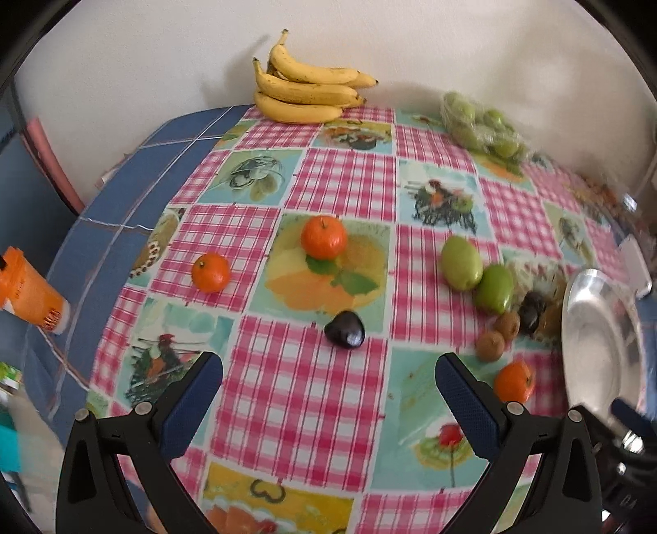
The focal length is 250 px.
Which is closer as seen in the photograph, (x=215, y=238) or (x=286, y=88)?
(x=215, y=238)

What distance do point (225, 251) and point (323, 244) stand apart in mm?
108

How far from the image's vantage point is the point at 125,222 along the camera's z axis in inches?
11.09

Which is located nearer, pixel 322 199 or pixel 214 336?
pixel 214 336

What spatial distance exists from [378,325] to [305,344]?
6.2cm

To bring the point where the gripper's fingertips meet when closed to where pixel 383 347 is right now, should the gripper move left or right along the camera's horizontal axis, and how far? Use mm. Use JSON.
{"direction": "right", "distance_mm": 45}

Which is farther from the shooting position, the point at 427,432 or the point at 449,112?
the point at 449,112

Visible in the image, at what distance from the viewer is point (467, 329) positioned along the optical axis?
0.196 meters

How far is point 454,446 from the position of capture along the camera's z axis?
14.8cm

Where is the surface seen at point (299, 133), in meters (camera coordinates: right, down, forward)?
(-0.044, -0.241, 0.354)

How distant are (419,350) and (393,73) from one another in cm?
48.1

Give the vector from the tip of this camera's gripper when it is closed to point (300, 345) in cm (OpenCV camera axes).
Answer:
(-2.1, 1.5, 6.5)

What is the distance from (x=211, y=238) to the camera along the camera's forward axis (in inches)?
9.99

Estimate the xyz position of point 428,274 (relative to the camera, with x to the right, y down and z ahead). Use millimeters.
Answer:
(95, -8, 224)

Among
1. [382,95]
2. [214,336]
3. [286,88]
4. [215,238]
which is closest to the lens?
[214,336]

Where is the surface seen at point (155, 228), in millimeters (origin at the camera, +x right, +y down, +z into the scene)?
(-223, -70, 268)

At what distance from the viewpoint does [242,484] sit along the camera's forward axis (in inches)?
5.44

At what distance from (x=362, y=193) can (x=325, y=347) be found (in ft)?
0.591

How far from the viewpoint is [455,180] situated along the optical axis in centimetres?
28.9

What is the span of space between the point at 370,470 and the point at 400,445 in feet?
0.098

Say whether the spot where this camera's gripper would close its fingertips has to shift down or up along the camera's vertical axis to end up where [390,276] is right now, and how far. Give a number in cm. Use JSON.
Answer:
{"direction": "up", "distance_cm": 4.0}

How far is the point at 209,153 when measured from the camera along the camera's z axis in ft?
1.137

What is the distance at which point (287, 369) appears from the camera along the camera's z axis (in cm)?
18.6

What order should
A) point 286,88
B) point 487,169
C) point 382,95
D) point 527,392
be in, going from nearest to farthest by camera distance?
point 527,392
point 487,169
point 286,88
point 382,95

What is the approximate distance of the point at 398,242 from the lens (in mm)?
242

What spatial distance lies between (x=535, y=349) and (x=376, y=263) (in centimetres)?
18.8

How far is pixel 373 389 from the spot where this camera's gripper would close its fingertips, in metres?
0.074
